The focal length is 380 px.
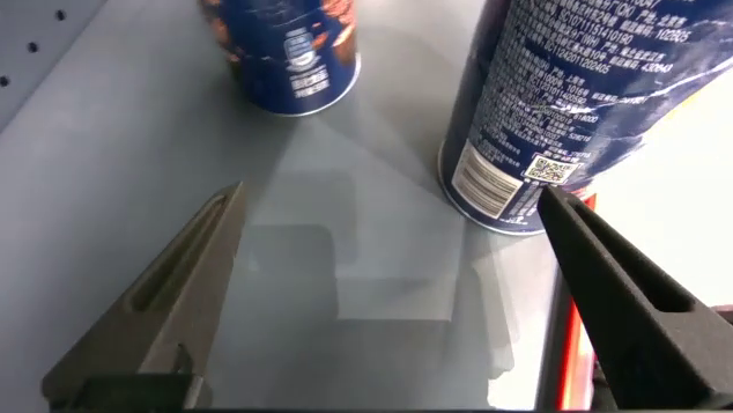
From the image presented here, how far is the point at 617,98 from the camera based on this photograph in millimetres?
92

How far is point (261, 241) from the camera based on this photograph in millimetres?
175

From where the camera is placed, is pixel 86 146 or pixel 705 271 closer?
pixel 705 271

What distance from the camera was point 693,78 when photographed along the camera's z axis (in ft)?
0.28

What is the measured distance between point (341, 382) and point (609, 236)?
10.8 centimetres

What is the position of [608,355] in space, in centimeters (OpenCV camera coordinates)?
(5.9, 3.6, 9.1)

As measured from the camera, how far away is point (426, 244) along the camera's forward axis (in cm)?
17.0

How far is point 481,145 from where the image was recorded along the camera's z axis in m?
0.13

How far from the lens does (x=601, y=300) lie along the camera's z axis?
9.3 centimetres

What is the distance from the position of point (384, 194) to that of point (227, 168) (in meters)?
0.08

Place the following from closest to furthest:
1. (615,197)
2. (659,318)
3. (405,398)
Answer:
(659,318)
(405,398)
(615,197)

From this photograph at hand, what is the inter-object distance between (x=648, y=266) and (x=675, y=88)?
0.04m

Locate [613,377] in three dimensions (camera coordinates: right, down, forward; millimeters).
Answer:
(59, 41, 89)

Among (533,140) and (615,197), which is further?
(615,197)

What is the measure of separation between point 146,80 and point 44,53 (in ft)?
0.21

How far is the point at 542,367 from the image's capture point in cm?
14.9

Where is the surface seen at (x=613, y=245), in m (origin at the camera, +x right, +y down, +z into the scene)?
(0.065, 0.010, 0.099)

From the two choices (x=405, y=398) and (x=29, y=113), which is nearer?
(x=405, y=398)

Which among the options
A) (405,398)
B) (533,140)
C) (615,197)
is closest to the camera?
(533,140)

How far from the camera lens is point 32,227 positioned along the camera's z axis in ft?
0.61

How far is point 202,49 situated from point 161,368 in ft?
0.67

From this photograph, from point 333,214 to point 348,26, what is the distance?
8.4 cm

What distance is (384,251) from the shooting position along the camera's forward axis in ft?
0.56
